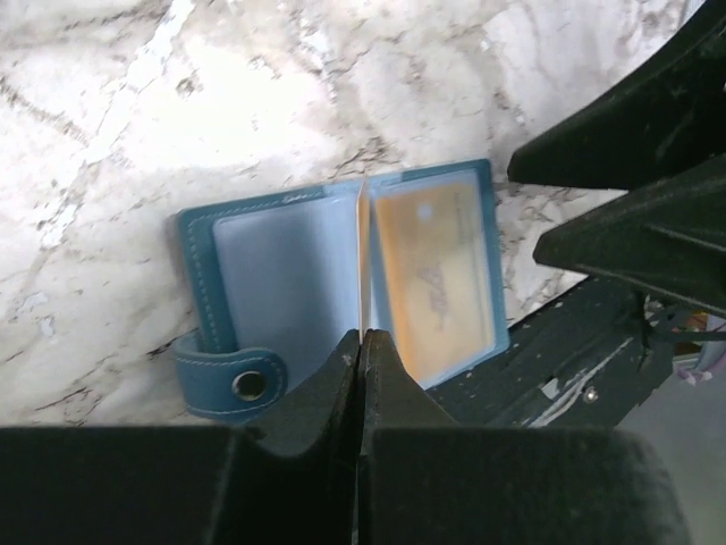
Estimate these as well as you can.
The surface at (314, 85) closer than 11 centimetres to the lens?

no

What's the 3D distance the surface at (77, 359) to the surface at (78, 251) in cm?

3.3 centimetres

How far is the surface at (602, 23) away from the surface at (98, 167) in cm?

31.3 centimetres

For this image, is the surface at (98, 167) less than 30 centimetres away from the camera?

yes

From the camera's point of view, which is nearer: the surface at (684, 99) or the surface at (563, 462)?

the surface at (563, 462)

Estimate the camera's range to the surface at (77, 359). Answer in cm.

15.3 centimetres

I want to know how far the surface at (314, 85) is from the surface at (684, 99). Answer in cm.

15.0 centimetres

